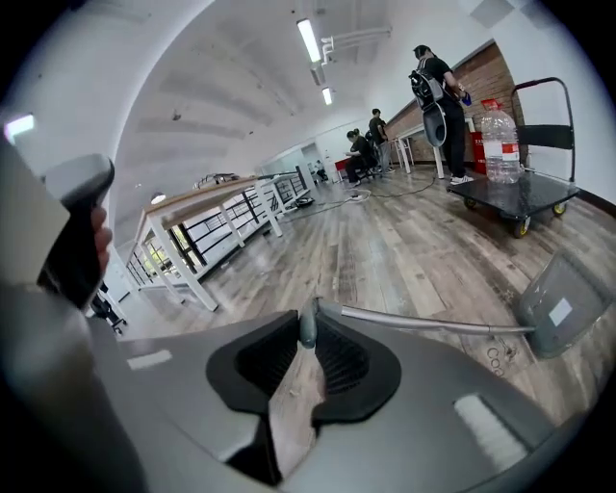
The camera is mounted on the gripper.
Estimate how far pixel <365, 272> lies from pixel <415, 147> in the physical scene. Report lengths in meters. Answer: 11.867 m
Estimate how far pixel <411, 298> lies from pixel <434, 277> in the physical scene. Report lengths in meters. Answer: 0.372 m
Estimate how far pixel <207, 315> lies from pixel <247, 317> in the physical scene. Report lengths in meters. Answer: 1.033 m
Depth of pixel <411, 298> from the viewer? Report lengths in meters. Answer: 1.153 m
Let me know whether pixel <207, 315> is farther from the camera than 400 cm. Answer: no
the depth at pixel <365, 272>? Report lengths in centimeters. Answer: 176.3 cm
